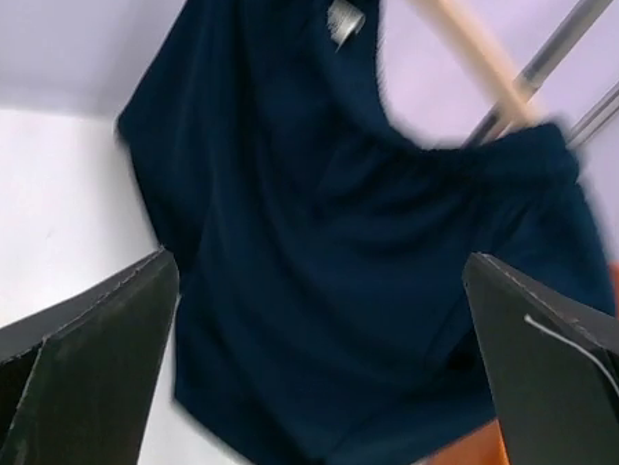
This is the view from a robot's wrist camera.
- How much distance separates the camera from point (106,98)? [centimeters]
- Roughly 71.7 centimeters.
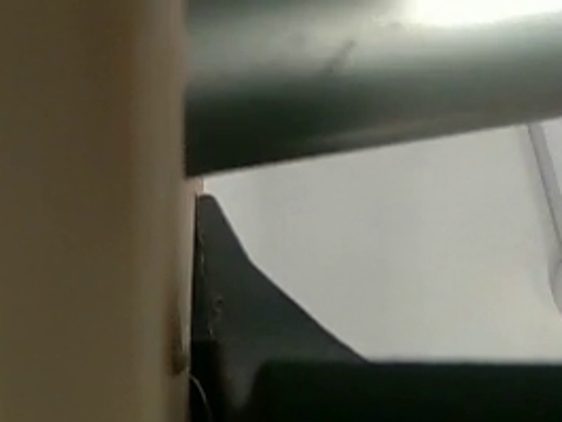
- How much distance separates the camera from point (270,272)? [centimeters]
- Roughly 10.5 centimeters.
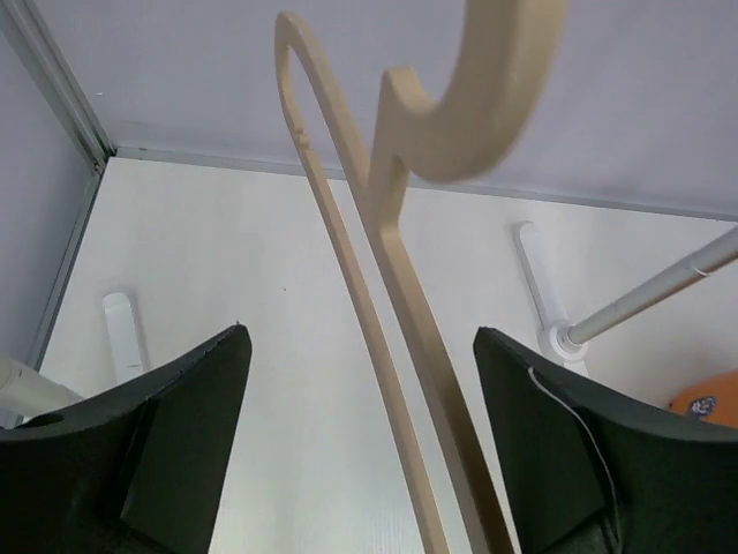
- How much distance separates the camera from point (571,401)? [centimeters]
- Roughly 8.6 centimeters.
